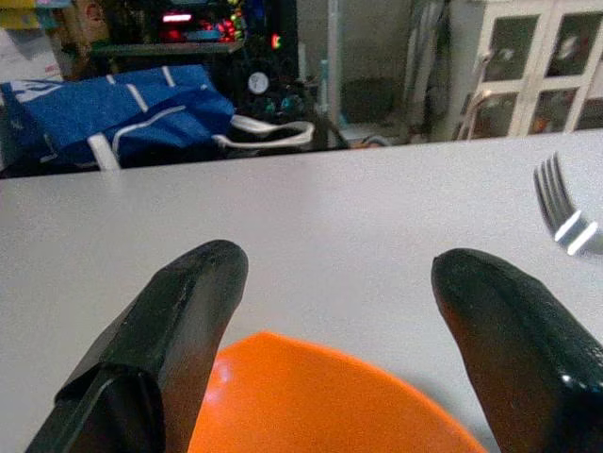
[request] How far from the camera would you say the point at (84, 115) is? Roughly is fine.
[reply] 59 cm
[request] How far from the camera would you say the point at (513, 322) is? Roughly is fine.
[reply] 7 cm
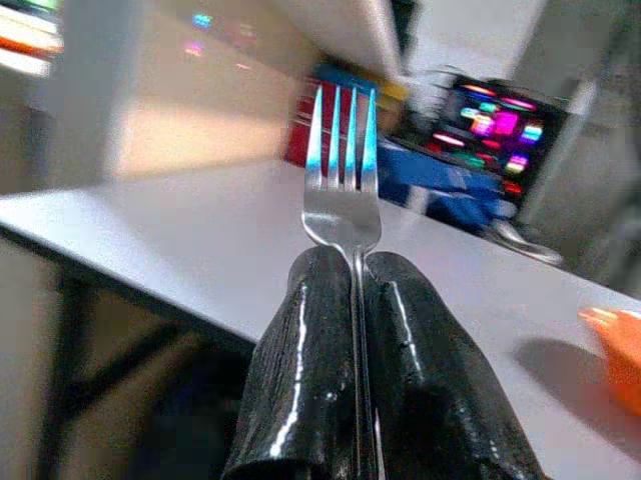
[request] How far from the camera would you say the point at (472, 234) is? Roughly is fine.
[reply] 94 cm
[request] How far from the camera would you say the point at (501, 399) is? Roughly is fine.
[reply] 6 cm
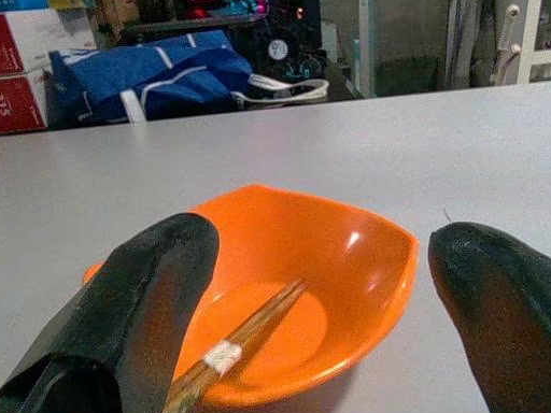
[request] How far from the camera would you say the point at (144, 254) is? Roughly is fine.
[reply] 8 cm
[request] How far from the camera would you say the point at (222, 393) is? Roughly is fine.
[reply] 18 cm
